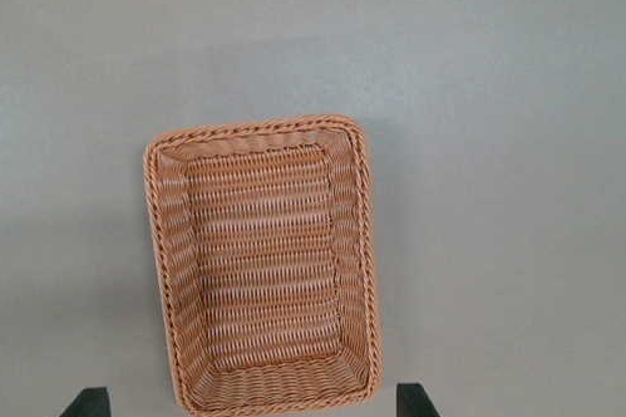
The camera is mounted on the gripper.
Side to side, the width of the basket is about 9.6 inches.
